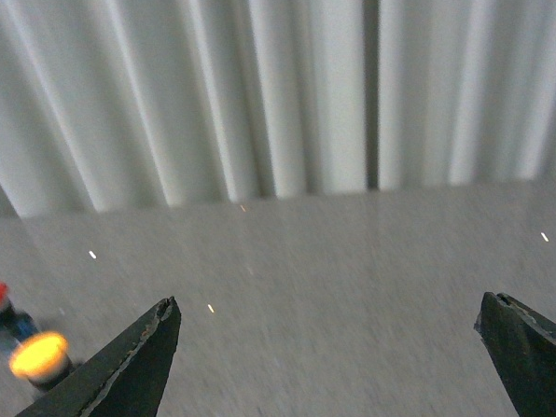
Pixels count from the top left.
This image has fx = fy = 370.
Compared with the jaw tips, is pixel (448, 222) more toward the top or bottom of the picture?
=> Pixel (448, 222) is nearer the top of the picture than the jaw tips.
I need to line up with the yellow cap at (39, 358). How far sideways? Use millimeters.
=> Approximately 199 millimeters left.
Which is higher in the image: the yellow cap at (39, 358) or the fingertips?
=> In the image, the fingertips appear higher than the yellow cap at (39, 358).
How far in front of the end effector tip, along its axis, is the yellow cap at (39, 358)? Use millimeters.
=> 116 millimeters from the fingertips.
